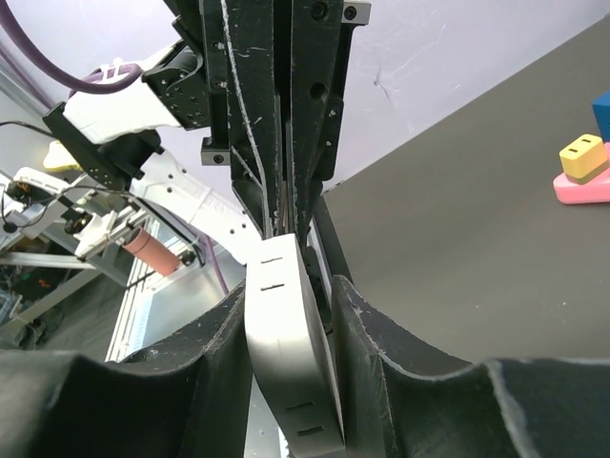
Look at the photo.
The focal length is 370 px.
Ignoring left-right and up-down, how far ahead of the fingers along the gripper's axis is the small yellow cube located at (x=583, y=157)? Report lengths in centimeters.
Approximately 26.3cm.
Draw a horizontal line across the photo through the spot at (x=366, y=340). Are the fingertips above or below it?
The fingertips appear above the spot at (x=366, y=340) in the photo.
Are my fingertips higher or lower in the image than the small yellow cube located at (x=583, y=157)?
In the image, the fingertips appear lower than the small yellow cube located at (x=583, y=157).
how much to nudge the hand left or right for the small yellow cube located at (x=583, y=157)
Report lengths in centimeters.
Best guess: 33.1cm to the right.
